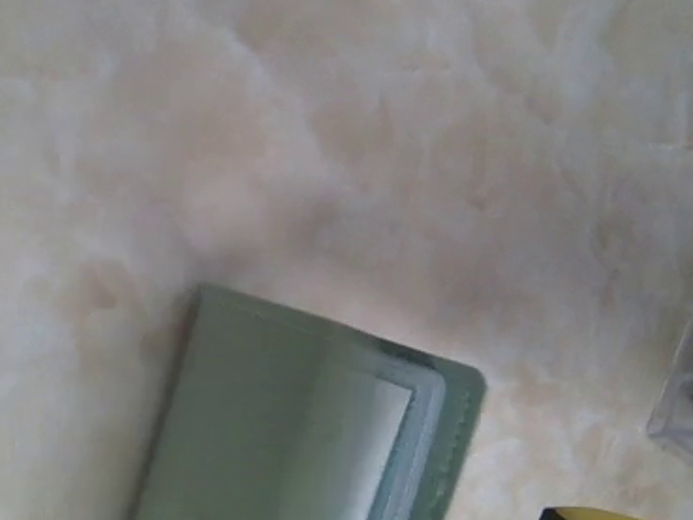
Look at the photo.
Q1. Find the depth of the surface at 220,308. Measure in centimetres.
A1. 18.9 centimetres

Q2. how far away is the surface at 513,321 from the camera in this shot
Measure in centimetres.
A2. 29.7 centimetres

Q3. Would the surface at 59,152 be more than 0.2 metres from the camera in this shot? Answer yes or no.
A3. No

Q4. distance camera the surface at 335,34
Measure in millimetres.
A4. 217 millimetres

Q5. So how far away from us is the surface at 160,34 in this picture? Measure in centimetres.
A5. 18.0 centimetres

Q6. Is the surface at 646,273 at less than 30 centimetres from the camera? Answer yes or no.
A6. No

